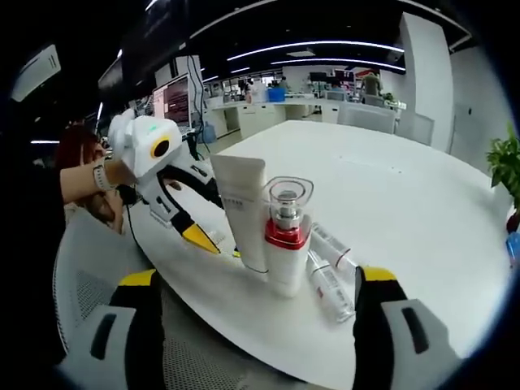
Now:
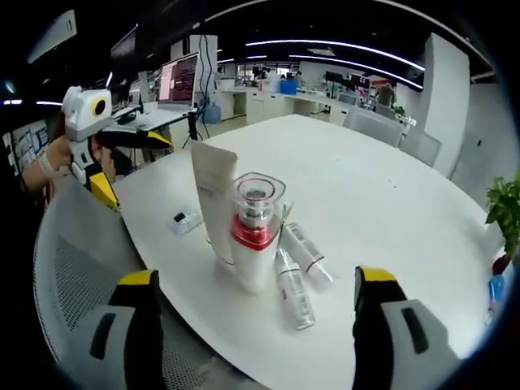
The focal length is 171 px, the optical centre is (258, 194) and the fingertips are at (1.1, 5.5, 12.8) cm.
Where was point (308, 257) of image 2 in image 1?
[334, 253]
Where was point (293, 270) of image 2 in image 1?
[323, 268]
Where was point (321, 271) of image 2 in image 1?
[350, 264]
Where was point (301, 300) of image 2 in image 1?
[337, 293]
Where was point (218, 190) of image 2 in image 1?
[247, 199]
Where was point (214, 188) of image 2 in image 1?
[243, 198]
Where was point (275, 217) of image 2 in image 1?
[305, 217]
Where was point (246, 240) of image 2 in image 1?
[283, 241]
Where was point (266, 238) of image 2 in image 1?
[301, 237]
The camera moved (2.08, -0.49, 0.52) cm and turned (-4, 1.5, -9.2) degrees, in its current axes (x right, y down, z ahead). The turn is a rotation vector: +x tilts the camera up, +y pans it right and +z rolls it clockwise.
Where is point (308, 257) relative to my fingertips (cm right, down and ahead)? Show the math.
In image 1: (334, 253)
Lens distortion: too large to triangulate
Depth by eye ≈ 22.7 cm
Right of the camera ≈ 7.2 cm
Down from the camera ≈ 9.1 cm
Offset = (right, down, depth) - fingertips = (7.2, 9.1, 22.7) - (1.1, 5.5, 12.8) = (6.1, 3.6, 9.9) cm
Between the fingers? no
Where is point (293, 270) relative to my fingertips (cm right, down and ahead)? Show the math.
In image 1: (323, 268)
Lens distortion: too large to triangulate
Depth by eye ≈ 21.0 cm
Right of the camera ≈ 4.8 cm
Down from the camera ≈ 10.2 cm
Offset = (right, down, depth) - fingertips = (4.8, 10.2, 21.0) - (1.1, 5.5, 12.8) = (3.7, 4.7, 8.2) cm
Between the fingers? no
